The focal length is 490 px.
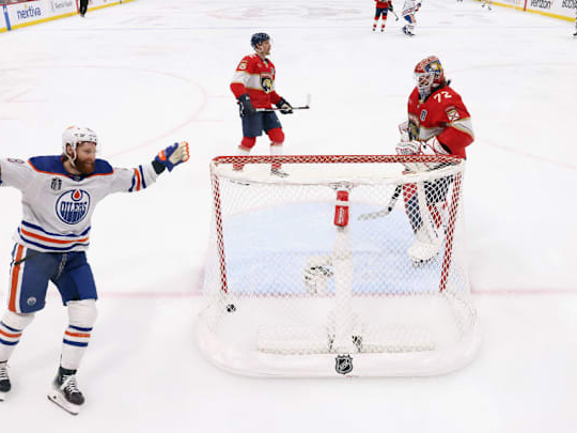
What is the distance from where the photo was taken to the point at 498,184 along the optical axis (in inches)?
177

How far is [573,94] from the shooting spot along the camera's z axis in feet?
24.7

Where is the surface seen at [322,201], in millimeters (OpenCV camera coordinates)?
(262, -119, 3891)

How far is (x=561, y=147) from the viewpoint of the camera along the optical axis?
17.7 feet

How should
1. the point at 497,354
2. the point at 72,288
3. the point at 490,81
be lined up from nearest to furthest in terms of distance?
the point at 72,288, the point at 497,354, the point at 490,81

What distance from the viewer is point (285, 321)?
2.57 meters

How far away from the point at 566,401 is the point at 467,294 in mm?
634

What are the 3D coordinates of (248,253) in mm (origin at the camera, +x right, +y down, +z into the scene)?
(-265, 245, 3176)

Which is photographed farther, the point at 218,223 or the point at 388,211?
the point at 388,211

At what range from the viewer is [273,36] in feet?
42.1

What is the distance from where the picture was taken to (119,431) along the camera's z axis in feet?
6.34

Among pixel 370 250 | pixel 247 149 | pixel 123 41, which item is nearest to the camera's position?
pixel 370 250

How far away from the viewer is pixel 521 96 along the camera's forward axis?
740 centimetres

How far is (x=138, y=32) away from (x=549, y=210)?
1285cm

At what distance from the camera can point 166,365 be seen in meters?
2.28

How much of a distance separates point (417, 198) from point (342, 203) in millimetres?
946

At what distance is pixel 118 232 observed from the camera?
354cm

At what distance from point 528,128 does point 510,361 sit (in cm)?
438

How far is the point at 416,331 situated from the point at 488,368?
1.14ft

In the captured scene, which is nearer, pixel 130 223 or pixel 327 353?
pixel 327 353

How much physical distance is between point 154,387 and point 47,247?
2.58 feet

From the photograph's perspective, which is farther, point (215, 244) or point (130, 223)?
point (130, 223)

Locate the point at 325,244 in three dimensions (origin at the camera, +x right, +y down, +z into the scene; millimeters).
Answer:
(245, 188, 3315)
